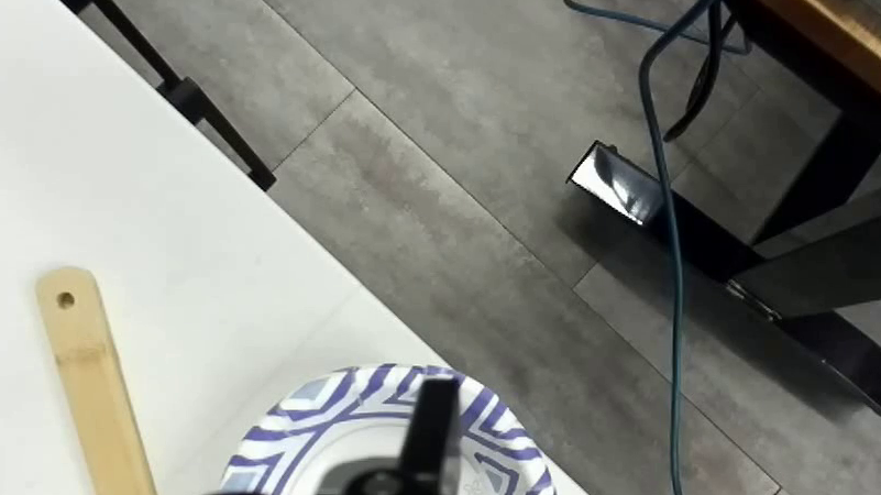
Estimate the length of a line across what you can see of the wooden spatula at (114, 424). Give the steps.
True size ≈ 2.7 cm
Edge pixels: (76, 436), (136, 419)
Apparent size = √((136 − 76)² + (436 − 419)²) = 62 px
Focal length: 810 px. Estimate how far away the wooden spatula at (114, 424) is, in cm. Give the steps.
Distance = focal length × true size / apparent size = 810 × 2.7 / 62 = 35.3 cm
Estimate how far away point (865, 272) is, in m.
0.83
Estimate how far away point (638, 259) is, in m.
1.28
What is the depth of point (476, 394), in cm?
35.0
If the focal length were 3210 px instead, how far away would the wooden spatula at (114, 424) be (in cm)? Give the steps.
Distance = focal length × true size / apparent size = 3210 × 2.7 / 62 = 139.8 cm
